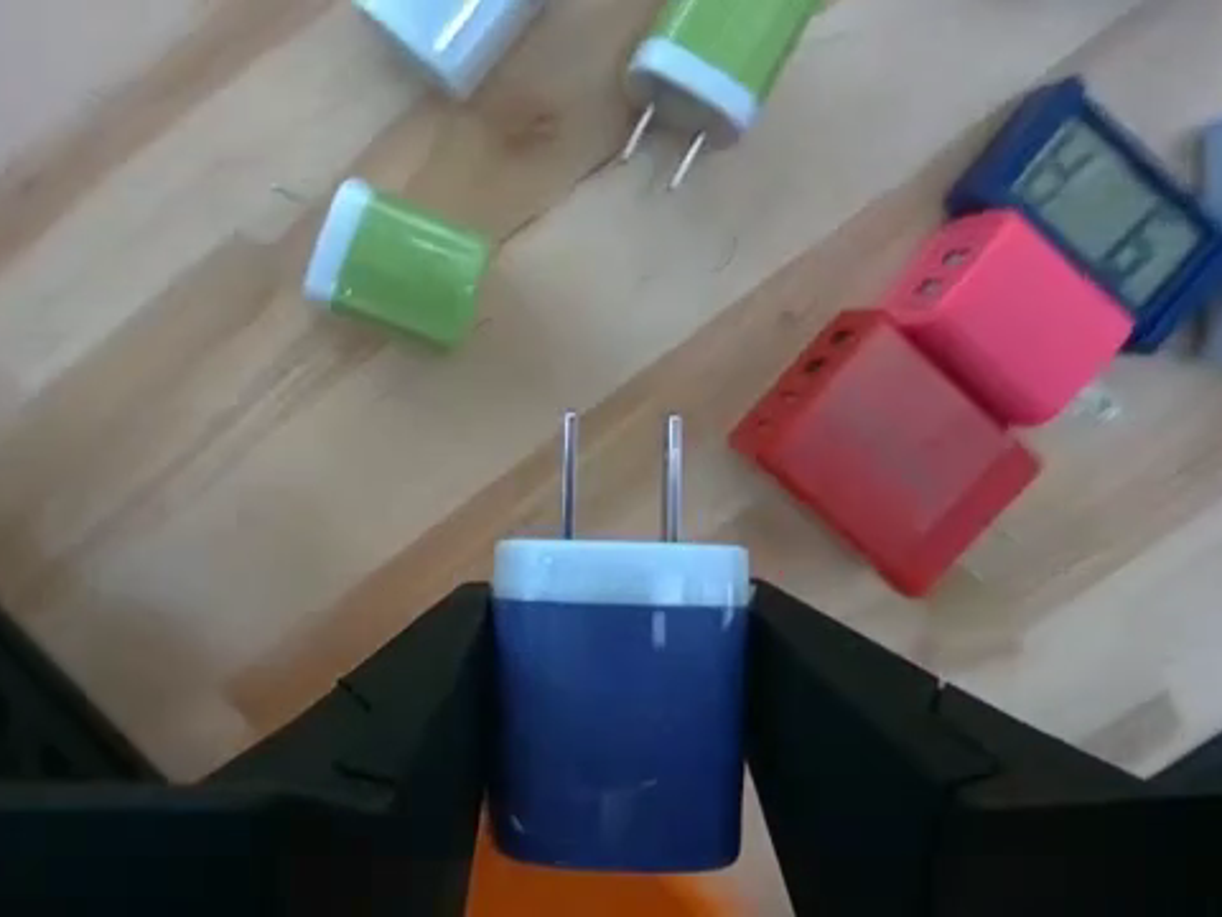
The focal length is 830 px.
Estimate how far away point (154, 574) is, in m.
0.216
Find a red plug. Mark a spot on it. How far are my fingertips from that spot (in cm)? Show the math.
Where the fingertips would meet: pixel (618, 611), depth ≈ 11.0 cm
Red plug: pixel (866, 431), depth ≈ 18.7 cm
Ahead = object depth - fingertip depth = 18.7 - 11.0 = 7.7 cm
Right of the fingertips ≈ 6.3 cm
Down from the fingertips ≈ -2.7 cm
Distance = √(ahead² + right² + down²) = √(7.7² + 6.3² + (-2.7)²) = 10.3 cm
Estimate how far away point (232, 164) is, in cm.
19.5
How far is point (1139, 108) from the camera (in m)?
0.198
